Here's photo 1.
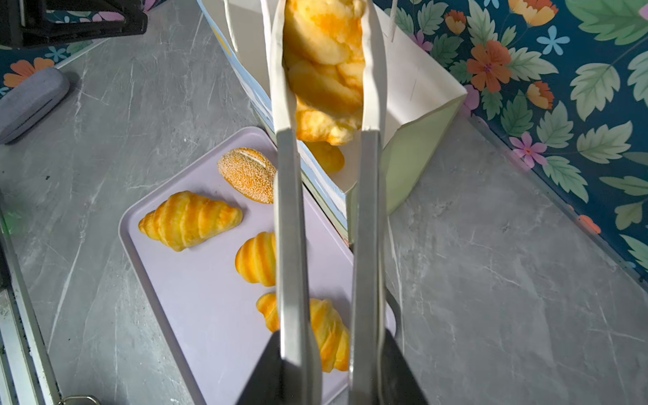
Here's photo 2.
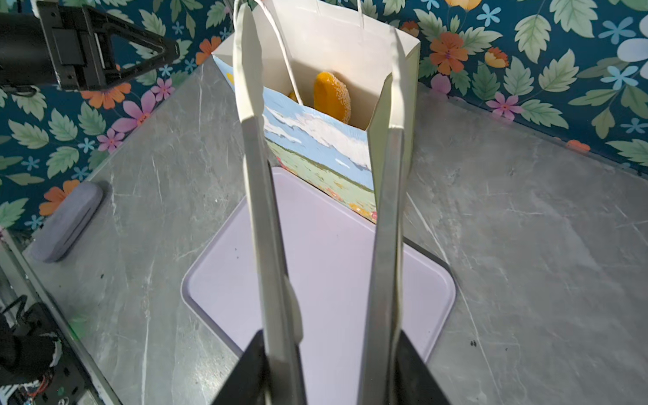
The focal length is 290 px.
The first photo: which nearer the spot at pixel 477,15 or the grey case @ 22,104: spot at pixel 477,15
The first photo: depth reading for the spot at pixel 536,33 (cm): 34
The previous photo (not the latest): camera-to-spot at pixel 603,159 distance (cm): 36
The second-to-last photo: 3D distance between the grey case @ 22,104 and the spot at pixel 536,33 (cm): 81
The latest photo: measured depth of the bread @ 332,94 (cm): 40
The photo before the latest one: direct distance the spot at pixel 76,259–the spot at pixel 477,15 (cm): 69
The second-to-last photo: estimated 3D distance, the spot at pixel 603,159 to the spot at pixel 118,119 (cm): 75
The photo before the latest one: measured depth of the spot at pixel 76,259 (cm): 47
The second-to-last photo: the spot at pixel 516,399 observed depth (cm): 38
